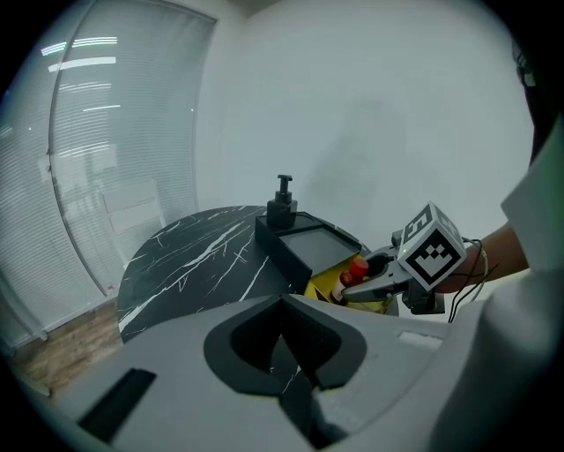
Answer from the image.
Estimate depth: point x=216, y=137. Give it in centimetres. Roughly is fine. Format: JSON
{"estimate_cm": 93}
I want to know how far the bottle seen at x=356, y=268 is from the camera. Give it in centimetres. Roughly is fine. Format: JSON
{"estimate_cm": 21}
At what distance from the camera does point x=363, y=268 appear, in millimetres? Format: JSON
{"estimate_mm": 201}
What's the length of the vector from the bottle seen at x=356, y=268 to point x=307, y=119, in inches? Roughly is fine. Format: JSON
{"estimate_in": 31}
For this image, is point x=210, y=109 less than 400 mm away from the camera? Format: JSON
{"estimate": false}
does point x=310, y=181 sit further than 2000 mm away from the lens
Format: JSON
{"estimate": false}
